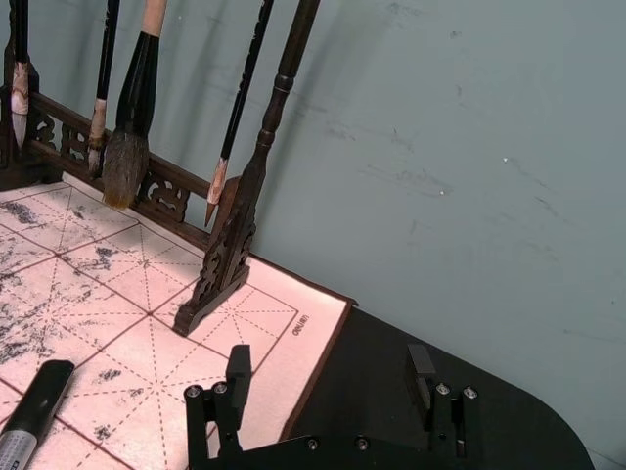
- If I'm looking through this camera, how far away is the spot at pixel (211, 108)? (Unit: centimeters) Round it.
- Approx. 41 cm
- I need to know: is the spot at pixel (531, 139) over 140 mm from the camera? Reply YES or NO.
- YES
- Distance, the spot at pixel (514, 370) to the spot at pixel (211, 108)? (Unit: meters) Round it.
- Approx. 0.43 m
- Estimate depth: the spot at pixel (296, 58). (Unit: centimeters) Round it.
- Approx. 26 cm
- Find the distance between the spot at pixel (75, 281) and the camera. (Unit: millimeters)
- Approx. 315 mm
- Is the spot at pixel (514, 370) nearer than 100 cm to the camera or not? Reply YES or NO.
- YES
